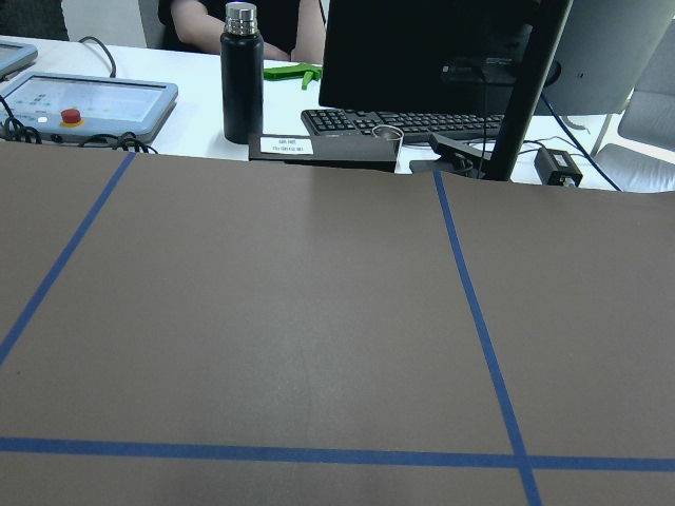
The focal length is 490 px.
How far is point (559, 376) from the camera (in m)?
0.417
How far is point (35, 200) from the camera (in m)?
0.522
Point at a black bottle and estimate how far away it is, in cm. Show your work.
Pixel: (239, 39)
Endpoints: (222, 73), (262, 73)
Span in the image = 262 - 222 = 40 px
Actual span ≈ 6.4 cm
Depth = focal length * actual span / span in the image = 490 * 6.4 / 40 = 78.4 cm
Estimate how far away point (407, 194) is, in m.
0.612
